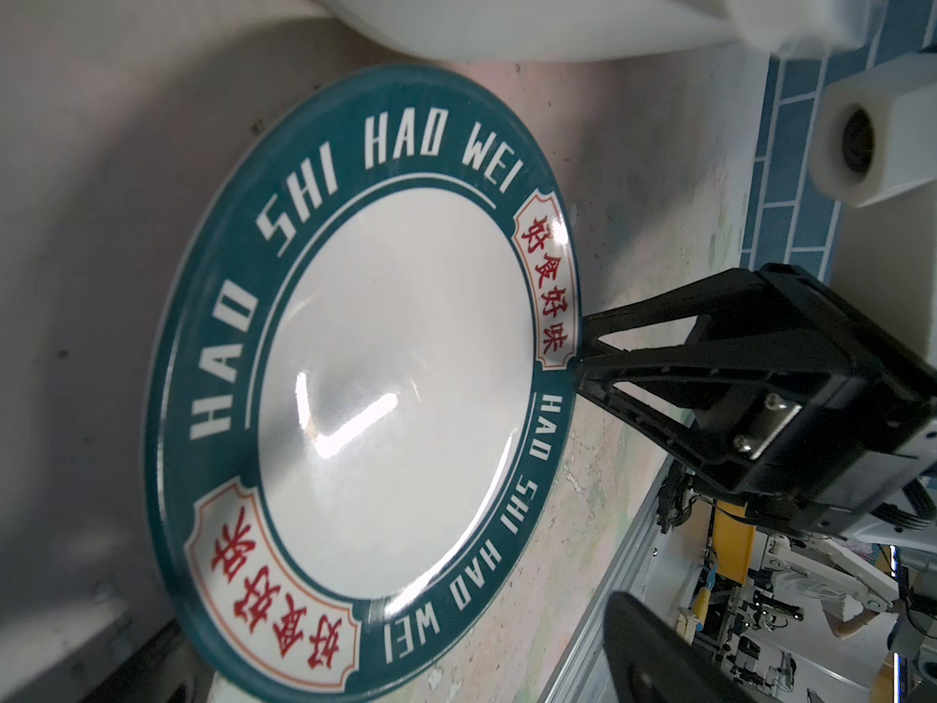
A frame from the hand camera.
### Distance from the end of the fingers to the lettered plate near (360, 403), please.
Options: 8.1 cm | 3.4 cm | 5.3 cm
5.3 cm

